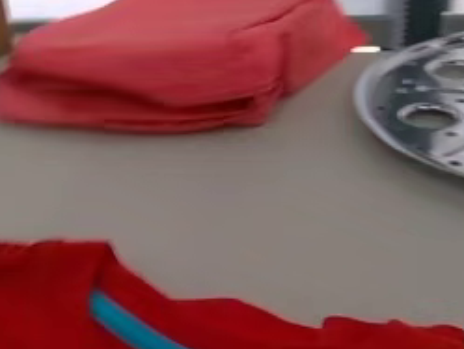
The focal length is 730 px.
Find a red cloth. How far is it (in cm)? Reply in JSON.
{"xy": [204, 55], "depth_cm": 40.8}
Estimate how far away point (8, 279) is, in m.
0.279
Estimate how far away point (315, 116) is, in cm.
40.9
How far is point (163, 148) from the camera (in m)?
0.398
